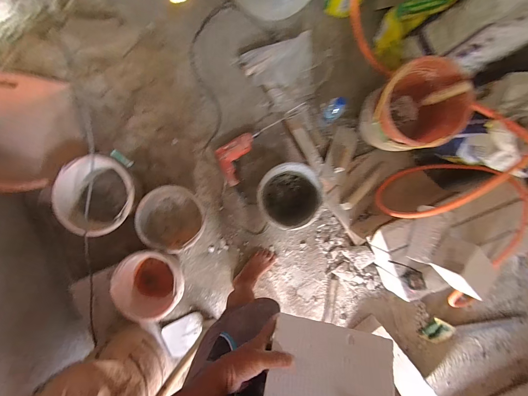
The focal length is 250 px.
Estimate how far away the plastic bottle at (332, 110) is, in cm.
102.7
